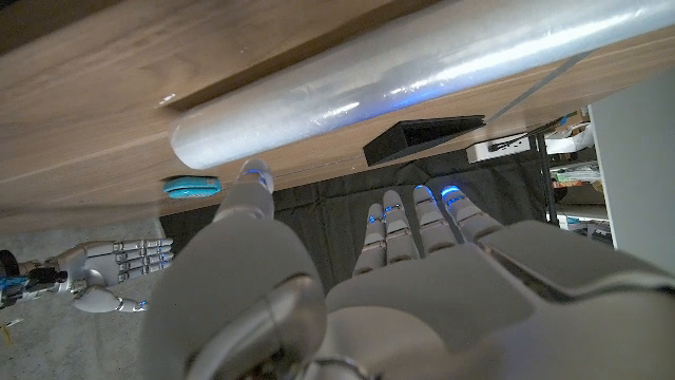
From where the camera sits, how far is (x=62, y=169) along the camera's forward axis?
270 millimetres

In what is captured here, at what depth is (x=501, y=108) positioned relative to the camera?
374mm

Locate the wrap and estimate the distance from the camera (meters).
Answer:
(422, 79), 0.137 meters

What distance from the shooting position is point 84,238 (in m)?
0.848

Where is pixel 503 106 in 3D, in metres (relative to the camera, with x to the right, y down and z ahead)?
(0.258, -0.137, 0.364)

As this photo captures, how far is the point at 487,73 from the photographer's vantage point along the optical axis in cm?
13.5

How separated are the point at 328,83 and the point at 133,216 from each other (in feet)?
3.185

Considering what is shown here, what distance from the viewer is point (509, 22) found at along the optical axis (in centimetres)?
11.9

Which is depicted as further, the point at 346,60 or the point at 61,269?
the point at 61,269

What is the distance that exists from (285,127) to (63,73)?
12.4 centimetres

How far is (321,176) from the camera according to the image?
0.748 m

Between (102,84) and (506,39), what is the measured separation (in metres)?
0.239

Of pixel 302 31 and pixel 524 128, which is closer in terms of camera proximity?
pixel 302 31

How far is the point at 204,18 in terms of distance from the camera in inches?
4.56

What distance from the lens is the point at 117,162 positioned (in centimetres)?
27.9

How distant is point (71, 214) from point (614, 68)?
1025 millimetres

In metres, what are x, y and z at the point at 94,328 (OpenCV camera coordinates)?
(-0.857, 0.410, 0.821)

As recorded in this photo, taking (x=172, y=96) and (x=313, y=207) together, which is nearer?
(x=172, y=96)
